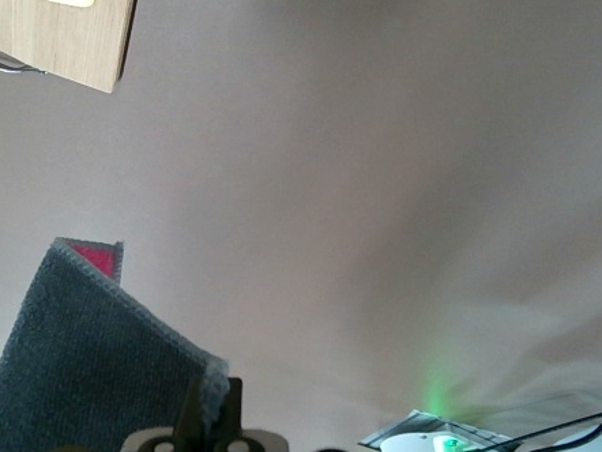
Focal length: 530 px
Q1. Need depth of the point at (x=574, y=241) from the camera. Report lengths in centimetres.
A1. 58.0 centimetres from the camera.

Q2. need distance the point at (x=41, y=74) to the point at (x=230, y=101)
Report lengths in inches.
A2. Straight line: 7.0 inches.

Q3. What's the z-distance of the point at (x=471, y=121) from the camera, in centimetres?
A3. That's 47.7 centimetres.

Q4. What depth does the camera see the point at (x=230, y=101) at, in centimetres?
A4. The depth is 47.3 centimetres.

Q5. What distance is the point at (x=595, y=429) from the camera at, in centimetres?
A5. The camera is 88.9 centimetres from the point at (x=595, y=429).

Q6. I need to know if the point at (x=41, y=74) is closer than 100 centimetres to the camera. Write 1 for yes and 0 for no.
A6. 1

